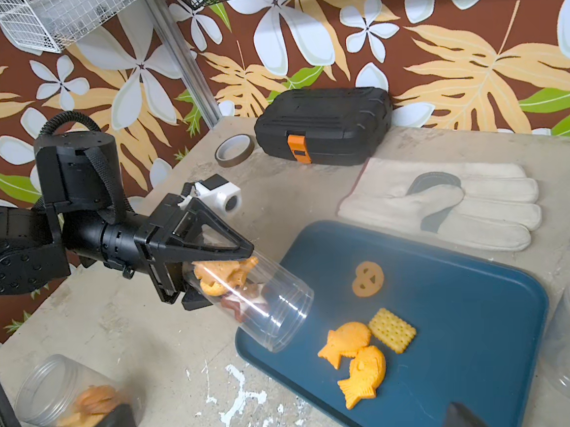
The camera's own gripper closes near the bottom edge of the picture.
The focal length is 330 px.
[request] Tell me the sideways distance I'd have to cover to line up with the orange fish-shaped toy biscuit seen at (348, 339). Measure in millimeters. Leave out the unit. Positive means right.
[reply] 68
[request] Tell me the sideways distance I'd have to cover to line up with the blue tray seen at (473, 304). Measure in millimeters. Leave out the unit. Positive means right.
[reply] 201
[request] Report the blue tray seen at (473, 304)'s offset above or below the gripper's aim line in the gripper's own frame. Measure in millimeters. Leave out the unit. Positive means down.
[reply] 136
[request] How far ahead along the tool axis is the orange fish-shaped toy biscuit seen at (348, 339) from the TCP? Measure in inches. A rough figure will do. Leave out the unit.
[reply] 9
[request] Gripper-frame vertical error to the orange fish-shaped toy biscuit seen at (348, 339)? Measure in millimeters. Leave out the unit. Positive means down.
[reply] 175
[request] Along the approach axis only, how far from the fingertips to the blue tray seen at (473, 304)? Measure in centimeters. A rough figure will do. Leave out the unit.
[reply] 23
